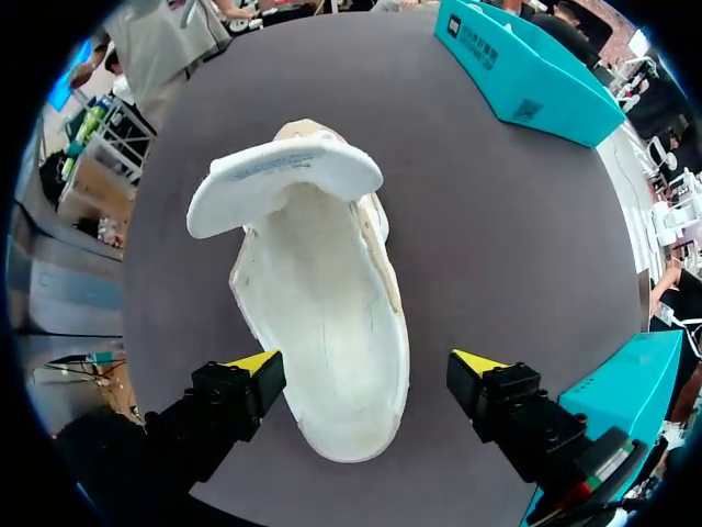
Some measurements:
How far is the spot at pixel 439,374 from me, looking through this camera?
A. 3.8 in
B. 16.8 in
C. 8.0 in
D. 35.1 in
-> C
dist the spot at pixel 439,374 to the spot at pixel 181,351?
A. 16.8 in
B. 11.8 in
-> B
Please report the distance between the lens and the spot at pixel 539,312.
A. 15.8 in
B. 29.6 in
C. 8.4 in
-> C
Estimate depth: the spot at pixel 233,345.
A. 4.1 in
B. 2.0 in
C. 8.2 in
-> C
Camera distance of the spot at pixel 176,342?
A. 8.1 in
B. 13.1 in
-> A
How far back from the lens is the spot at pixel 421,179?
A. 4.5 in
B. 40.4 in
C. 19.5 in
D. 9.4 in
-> D
